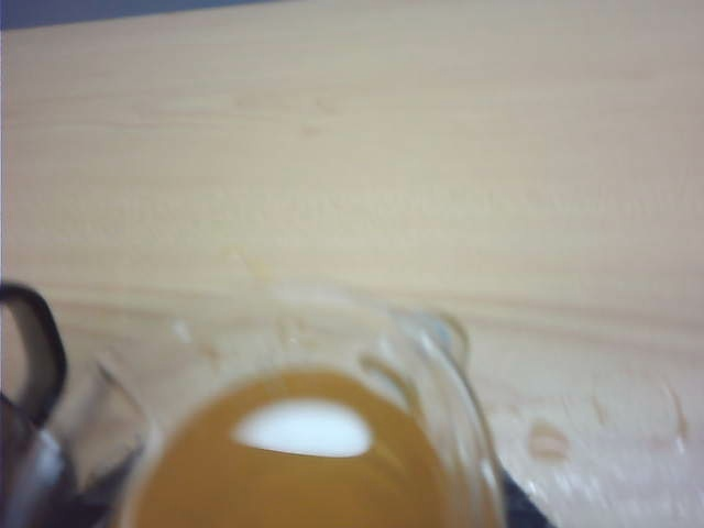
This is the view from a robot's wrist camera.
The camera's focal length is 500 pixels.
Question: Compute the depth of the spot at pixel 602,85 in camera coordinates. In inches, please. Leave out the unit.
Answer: 9.9

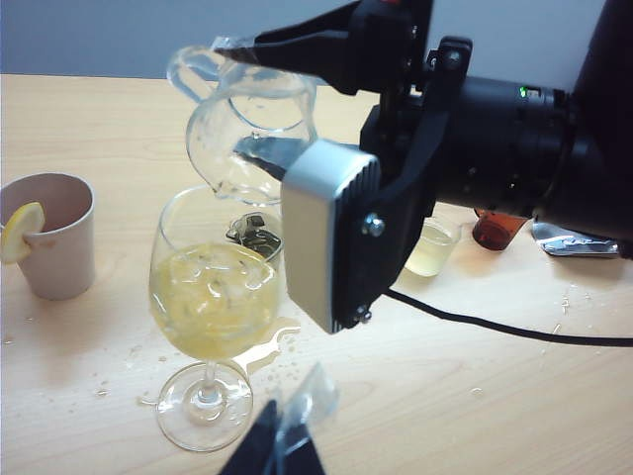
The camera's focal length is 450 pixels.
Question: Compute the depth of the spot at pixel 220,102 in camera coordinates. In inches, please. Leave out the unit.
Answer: 7.7

